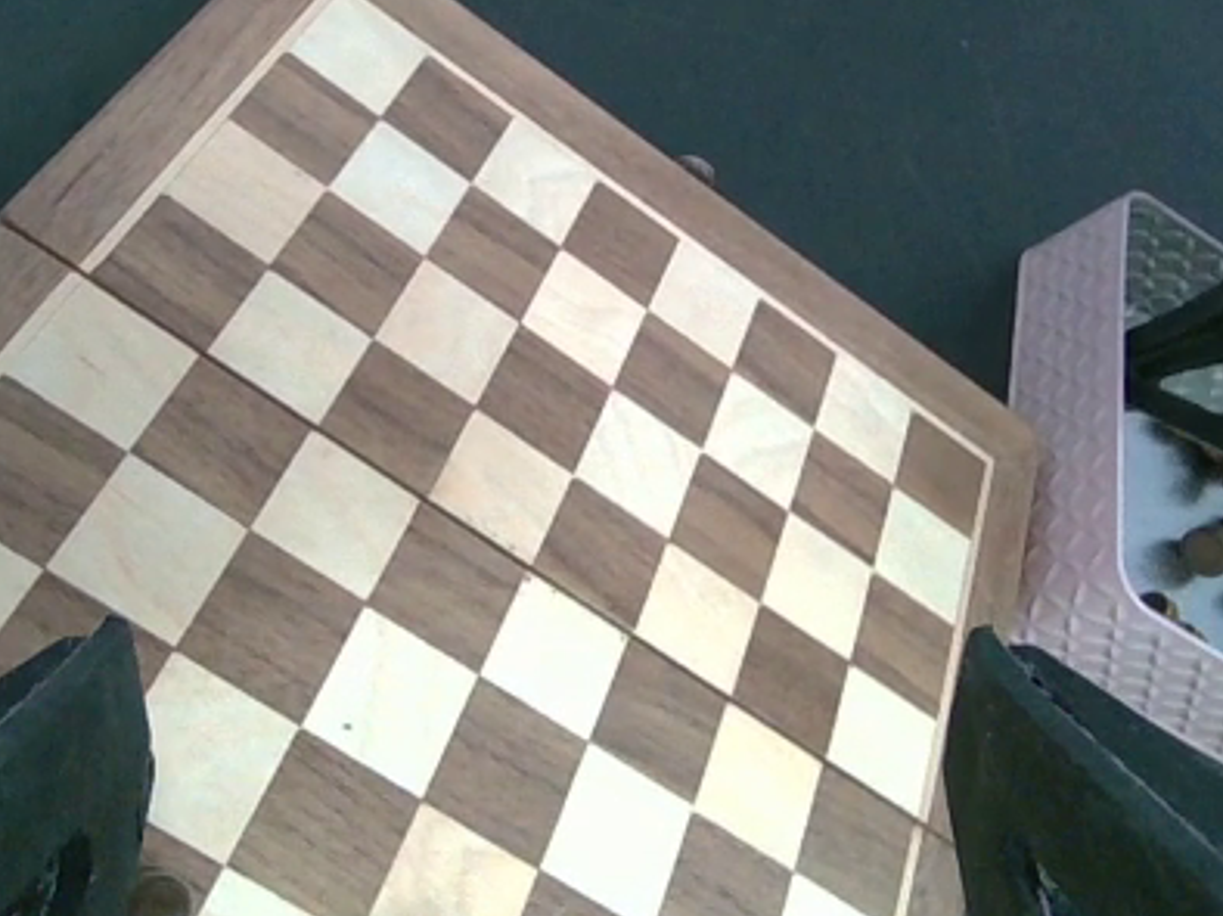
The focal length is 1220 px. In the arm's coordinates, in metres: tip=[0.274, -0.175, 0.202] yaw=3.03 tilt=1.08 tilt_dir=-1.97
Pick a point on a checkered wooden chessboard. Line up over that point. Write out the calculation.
Checkered wooden chessboard: at (535, 572)
Spot straight below the gripper: (174, 872)
Gap right in the image ≈ 0.081 m
Gap up in the image ≈ 0.074 m
Image right, in the arm's axes = (cos(yaw), sin(yaw)) = (cos(3.03), sin(3.03)) = (-0.994, 0.111)
Image up, in the arm's axes = (-sin(yaw), cos(yaw)) = (-0.111, -0.994)
Move = gap right × image right + gap up × image up = 0.081 × (-0.994, 0.111) + 0.074 × (-0.111, -0.994) = (-0.089, -0.065) m
Target = tip + move = (0.274, -0.175) + (-0.089, -0.065) = (0.185, -0.240) m
Distance to move = √((-0.089)² + (-0.065)²) = 0.110 m
Lined up already (within 0.02 m)? 0.110 ≥ 0.02, so no
